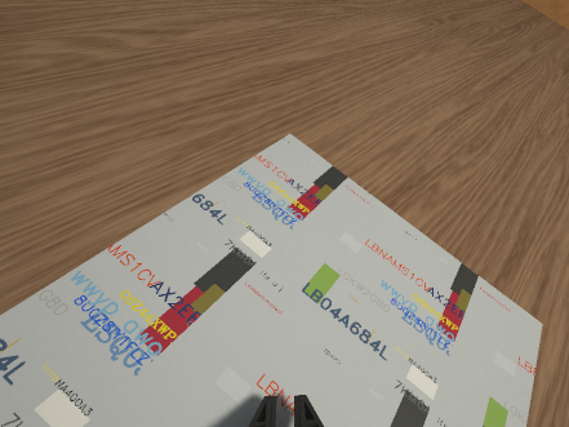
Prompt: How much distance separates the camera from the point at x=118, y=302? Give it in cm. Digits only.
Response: 16.6

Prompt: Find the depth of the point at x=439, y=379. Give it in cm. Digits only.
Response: 19.0

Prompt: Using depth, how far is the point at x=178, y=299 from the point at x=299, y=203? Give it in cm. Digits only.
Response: 9.7

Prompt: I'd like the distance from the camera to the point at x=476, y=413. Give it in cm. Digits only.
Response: 18.5

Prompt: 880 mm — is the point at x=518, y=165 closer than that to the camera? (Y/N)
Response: Y

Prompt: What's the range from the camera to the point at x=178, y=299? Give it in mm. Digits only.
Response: 175

